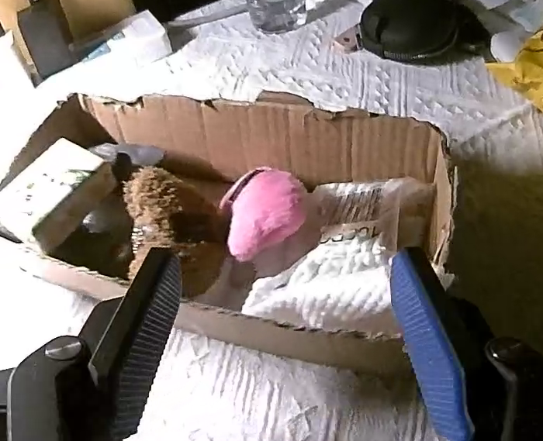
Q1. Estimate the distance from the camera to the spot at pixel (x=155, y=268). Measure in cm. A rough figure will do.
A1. 11 centimeters or so.

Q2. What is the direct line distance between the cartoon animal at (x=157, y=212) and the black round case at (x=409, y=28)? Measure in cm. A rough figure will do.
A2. My estimate is 26 centimeters.

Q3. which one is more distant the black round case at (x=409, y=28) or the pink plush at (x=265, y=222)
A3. The black round case is further away.

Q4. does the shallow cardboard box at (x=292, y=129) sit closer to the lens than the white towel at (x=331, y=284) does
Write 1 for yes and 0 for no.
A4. 0

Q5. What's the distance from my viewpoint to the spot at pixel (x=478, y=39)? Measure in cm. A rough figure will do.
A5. Approximately 38 centimeters.

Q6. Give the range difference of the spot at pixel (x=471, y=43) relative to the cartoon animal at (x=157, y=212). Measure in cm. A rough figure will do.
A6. Depth difference is 14 centimeters.

